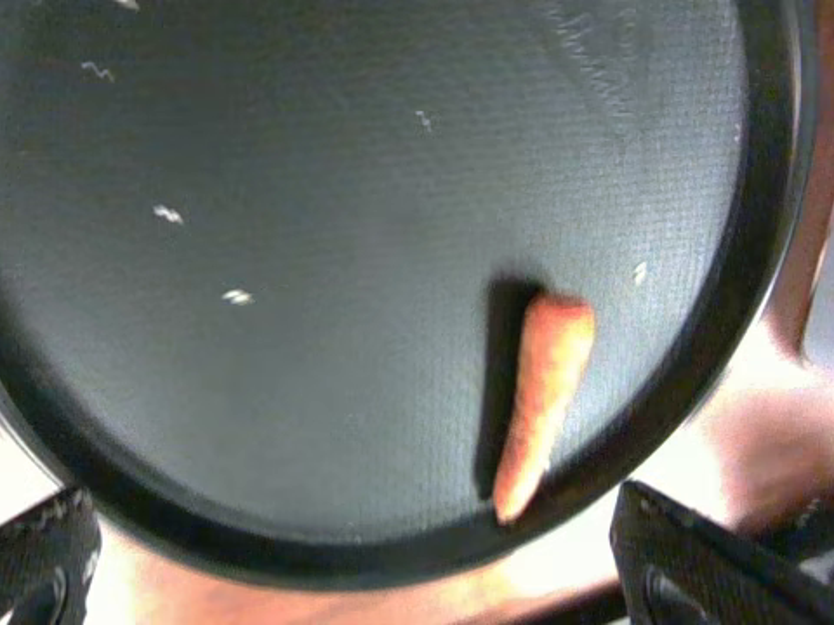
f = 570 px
The approach depth from the fingertips to the carrot is about 147 mm.
The off-center distance of the carrot from the gripper centerline is 87 mm right.
